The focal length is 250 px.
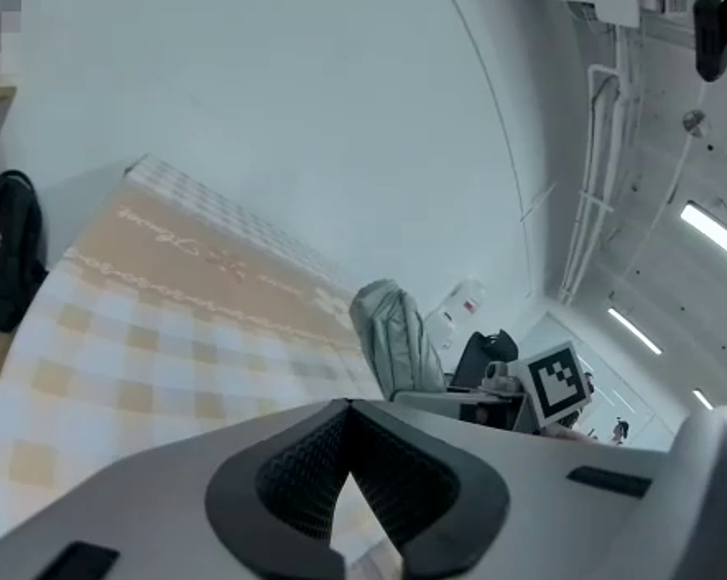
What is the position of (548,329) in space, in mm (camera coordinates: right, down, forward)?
(3453, 766, 4093)

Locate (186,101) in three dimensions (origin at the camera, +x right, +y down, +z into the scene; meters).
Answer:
(-0.588, -0.634, 0.587)

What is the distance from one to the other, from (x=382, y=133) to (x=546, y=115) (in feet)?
5.420

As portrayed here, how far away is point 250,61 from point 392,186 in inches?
33.83

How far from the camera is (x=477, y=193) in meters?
1.629

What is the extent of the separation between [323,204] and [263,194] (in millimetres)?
280

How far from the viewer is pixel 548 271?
11.798 ft

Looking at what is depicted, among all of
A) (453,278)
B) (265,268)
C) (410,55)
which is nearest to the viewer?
(265,268)

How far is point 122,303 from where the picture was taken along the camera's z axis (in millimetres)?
212

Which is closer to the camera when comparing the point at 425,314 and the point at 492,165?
the point at 492,165

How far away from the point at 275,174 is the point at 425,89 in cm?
83.6

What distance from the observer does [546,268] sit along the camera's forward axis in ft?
11.332

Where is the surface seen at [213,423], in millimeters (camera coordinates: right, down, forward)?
(-144, 133, 204)

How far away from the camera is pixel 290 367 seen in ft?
1.202

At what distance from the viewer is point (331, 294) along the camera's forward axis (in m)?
0.802

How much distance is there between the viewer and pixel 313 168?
972mm

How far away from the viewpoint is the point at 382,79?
869 mm

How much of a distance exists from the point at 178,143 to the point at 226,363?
85.5 centimetres

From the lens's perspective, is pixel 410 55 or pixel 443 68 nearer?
pixel 410 55

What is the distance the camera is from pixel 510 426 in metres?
0.199

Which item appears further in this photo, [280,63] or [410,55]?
[410,55]

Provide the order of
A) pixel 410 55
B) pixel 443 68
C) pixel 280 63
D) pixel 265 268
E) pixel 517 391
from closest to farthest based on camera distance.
1. pixel 517 391
2. pixel 265 268
3. pixel 280 63
4. pixel 410 55
5. pixel 443 68

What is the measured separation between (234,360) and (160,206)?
399 mm
